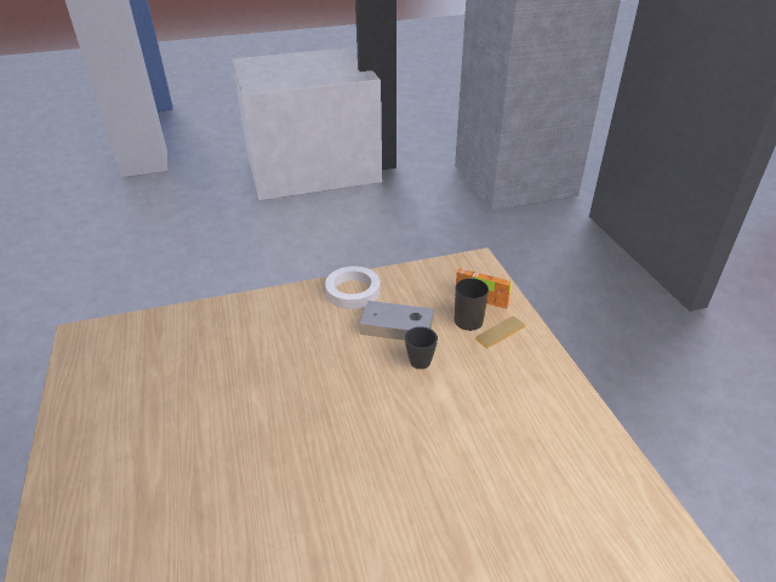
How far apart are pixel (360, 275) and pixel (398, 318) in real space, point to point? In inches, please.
6.6 inches
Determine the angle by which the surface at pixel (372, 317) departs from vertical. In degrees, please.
90°
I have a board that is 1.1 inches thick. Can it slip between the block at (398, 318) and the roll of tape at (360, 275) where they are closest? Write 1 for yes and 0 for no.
0
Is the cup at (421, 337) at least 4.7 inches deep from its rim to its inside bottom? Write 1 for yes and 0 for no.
0
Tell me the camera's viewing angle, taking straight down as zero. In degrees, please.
52°
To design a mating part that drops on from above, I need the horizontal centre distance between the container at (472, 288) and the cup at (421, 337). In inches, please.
5.8 inches
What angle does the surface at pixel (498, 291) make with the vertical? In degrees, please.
0°
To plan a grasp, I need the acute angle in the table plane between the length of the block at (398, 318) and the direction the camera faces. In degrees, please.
78°
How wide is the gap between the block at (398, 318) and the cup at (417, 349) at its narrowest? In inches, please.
1.0 inches
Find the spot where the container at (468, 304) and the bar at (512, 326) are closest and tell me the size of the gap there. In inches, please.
0.7 inches
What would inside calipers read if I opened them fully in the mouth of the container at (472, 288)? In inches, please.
2.3 inches
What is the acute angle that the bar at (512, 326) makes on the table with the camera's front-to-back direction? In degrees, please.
54°
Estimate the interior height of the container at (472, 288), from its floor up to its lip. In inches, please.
3.0 inches
